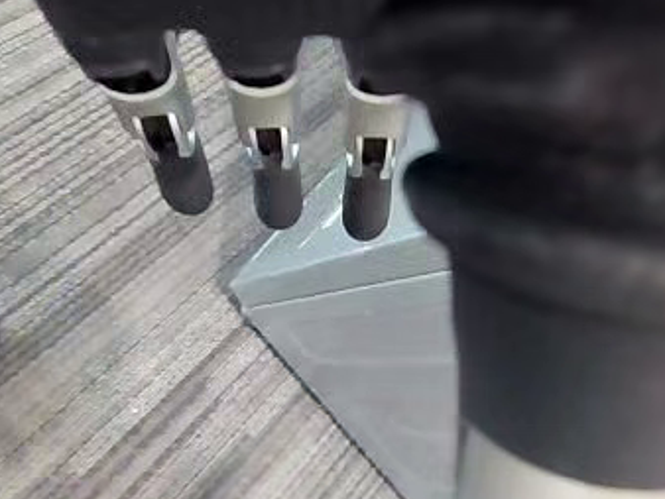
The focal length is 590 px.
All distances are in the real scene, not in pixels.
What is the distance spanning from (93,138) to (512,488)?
0.550m

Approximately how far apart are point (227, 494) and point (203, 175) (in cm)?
46.8

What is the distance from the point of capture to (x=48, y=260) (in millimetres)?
513

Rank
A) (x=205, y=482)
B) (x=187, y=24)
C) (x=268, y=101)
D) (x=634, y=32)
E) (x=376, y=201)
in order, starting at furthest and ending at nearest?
(x=205, y=482) > (x=376, y=201) > (x=268, y=101) > (x=187, y=24) > (x=634, y=32)

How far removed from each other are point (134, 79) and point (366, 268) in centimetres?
29.8

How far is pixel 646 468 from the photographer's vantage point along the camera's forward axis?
64 mm

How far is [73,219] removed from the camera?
1.744 feet

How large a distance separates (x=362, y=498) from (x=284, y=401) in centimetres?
15.0

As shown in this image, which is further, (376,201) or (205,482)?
(205,482)

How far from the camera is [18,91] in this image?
0.530m

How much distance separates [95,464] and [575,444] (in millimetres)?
516

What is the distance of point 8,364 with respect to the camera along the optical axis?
1.577 ft

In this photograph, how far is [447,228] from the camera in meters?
0.065

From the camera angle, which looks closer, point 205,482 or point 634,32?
point 634,32

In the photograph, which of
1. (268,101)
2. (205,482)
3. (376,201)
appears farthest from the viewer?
(205,482)

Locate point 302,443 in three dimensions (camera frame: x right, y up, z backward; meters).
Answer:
(-0.033, -0.204, -0.606)

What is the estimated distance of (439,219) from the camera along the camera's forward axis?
66 millimetres

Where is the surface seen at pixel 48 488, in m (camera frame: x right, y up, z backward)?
(-0.235, -0.196, -0.474)

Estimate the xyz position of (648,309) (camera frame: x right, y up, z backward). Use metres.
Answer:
(0.028, -0.005, -0.053)

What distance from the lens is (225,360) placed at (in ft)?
1.900

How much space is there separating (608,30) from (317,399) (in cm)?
60.7

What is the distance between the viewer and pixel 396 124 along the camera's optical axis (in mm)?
135

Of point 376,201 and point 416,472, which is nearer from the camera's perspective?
point 376,201
